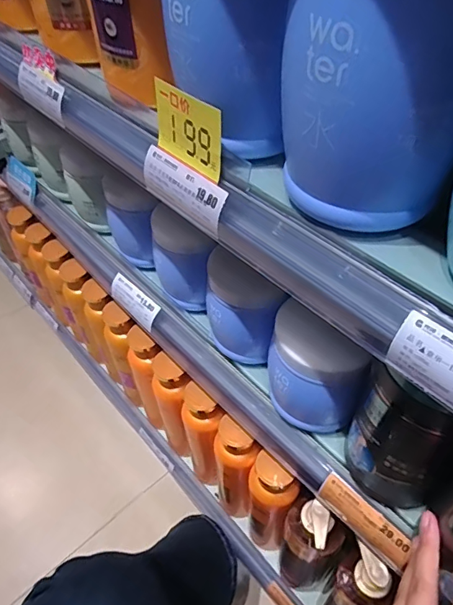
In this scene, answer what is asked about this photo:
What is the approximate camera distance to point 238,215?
0.320 m

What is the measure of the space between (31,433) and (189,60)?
88.3 cm

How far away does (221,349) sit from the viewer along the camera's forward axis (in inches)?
20.73

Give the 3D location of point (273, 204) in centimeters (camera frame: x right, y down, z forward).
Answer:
(3.0, -6.3, 29.7)

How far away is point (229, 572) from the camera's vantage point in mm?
635

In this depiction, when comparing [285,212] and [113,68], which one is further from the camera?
[113,68]

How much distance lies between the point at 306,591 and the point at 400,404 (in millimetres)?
410

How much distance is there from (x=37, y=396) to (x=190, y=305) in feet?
1.946

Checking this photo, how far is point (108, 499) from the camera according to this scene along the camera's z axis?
36.13 inches

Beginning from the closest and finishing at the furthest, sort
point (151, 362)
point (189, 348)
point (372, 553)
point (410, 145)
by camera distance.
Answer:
point (410, 145) → point (372, 553) → point (189, 348) → point (151, 362)

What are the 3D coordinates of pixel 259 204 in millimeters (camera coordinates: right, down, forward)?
(21, -64, 308)

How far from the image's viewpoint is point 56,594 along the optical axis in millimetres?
337

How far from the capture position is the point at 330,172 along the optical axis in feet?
0.825

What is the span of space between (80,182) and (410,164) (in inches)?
18.84

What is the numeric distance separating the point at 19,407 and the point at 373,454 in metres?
0.825

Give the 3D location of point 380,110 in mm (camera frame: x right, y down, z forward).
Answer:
(69, -86, 209)

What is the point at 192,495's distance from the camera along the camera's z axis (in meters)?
0.723

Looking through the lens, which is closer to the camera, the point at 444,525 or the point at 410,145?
the point at 410,145

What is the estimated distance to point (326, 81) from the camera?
211 millimetres

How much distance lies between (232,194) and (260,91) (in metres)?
0.066

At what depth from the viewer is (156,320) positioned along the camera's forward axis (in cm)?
58.8

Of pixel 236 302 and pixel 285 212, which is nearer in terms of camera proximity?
pixel 285 212

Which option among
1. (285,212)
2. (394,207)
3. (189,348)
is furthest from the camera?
(189,348)
